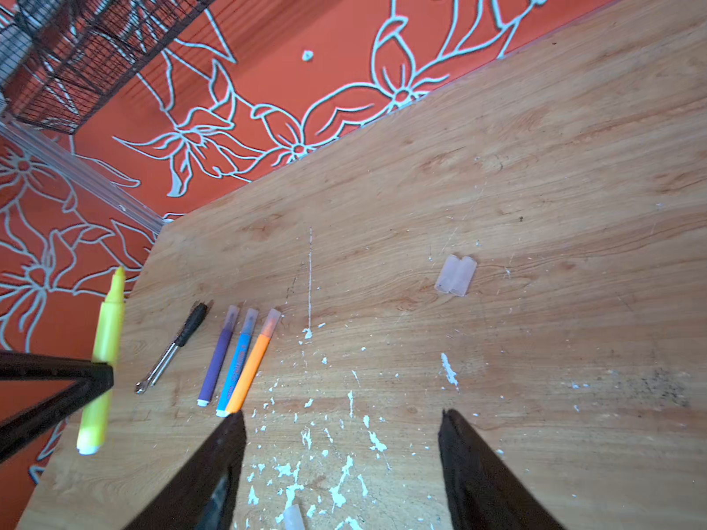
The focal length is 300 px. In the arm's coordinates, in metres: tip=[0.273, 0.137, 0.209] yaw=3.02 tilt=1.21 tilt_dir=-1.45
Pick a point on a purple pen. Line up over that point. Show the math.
Purple pen: at (207, 392)
Spot straight below the gripper: (476, 471)
Gap right in the image ≈ -0.322 m
Gap up in the image ≈ 0.097 m
Image right, in the arm's axes = (cos(yaw), sin(yaw)) = (cos(3.02), sin(3.02)) = (-0.993, 0.121)
Image up, in the arm's axes = (-sin(yaw), cos(yaw)) = (-0.121, -0.993)
Move = gap right × image right + gap up × image up = -0.322 × (-0.993, 0.121) + 0.097 × (-0.121, -0.993) = (0.308, -0.135) m
Goal = tip + move = (0.273, 0.137) + (0.308, -0.135) = (0.581, 0.002) m
Length of the move = √(0.308² + (-0.135)²) = 0.336 m
Lined up already (within 0.02 m)? 0.336 ≥ 0.02, so no
